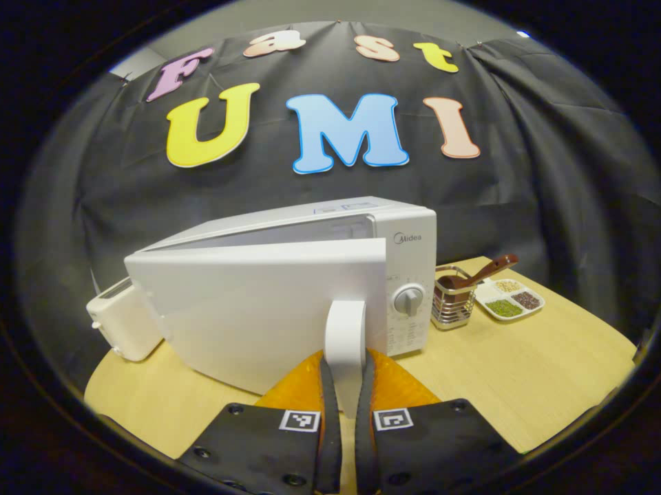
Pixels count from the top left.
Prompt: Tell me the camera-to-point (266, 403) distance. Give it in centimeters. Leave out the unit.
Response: 7.3

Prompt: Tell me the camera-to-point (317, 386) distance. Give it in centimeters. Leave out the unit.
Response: 8.9

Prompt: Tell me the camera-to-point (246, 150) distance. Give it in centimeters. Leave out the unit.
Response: 55.4

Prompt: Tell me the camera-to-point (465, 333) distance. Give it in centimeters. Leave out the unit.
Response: 34.6

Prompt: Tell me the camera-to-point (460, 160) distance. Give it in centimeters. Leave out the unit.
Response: 61.2

